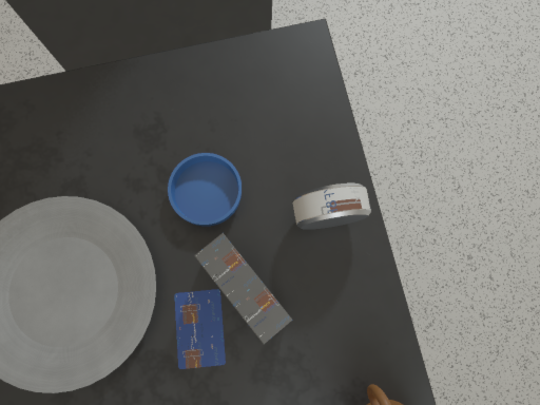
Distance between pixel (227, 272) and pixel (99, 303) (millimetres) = 172
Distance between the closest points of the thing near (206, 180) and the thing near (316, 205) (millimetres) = 63
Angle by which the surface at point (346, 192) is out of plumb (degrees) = 74
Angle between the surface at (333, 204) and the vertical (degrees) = 84
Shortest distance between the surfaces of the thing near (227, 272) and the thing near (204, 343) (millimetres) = 5
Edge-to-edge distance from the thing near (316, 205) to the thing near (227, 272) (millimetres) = 71
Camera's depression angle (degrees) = 78
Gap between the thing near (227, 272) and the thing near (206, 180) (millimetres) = 23
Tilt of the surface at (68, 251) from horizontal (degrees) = 0
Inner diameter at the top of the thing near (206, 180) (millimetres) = 81
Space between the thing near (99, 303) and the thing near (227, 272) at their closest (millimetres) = 54
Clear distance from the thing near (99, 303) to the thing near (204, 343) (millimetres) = 25
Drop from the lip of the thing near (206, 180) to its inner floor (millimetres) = 19
